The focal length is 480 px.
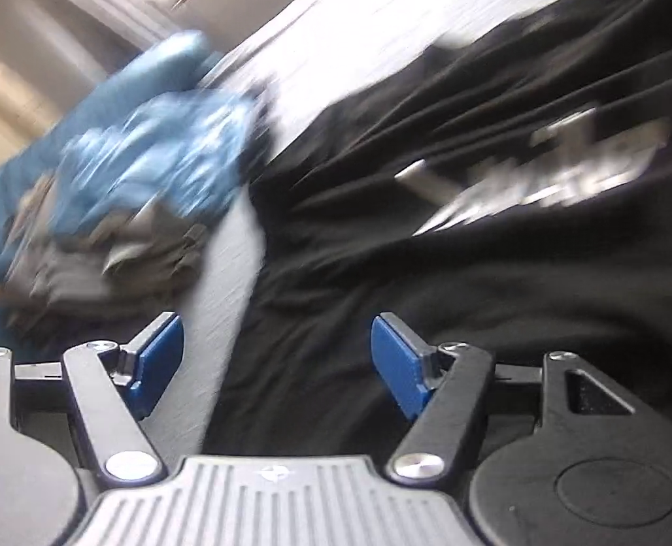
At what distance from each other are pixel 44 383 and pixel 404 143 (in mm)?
351

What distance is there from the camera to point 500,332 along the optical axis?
0.246 metres

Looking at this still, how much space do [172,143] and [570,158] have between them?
1.725 ft

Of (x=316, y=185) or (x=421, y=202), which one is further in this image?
(x=316, y=185)

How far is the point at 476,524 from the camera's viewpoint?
1.97 inches

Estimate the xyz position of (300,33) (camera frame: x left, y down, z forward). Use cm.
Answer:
(5.2, -39.8, 73.9)

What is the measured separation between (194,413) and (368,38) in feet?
1.547

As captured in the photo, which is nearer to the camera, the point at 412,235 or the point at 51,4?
the point at 412,235

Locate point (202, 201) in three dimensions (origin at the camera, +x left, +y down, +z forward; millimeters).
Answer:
(157, -84, 556)

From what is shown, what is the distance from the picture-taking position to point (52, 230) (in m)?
0.532

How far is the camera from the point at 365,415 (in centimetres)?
27.6

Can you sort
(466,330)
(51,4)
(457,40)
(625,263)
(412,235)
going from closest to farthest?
(625,263) → (466,330) → (412,235) → (457,40) → (51,4)

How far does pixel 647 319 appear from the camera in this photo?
191 millimetres

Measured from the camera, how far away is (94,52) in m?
1.481

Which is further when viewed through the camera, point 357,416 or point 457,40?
point 457,40

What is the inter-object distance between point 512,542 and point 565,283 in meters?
0.213

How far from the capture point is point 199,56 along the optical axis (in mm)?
947

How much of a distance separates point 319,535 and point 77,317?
1.821ft

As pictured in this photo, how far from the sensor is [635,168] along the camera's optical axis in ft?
0.748

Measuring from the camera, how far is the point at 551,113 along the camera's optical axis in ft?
0.939

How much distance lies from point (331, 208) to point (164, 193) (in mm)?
259

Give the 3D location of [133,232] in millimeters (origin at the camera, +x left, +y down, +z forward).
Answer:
(230, -43, 518)

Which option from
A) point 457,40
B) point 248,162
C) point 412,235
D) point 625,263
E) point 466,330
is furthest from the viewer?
point 248,162
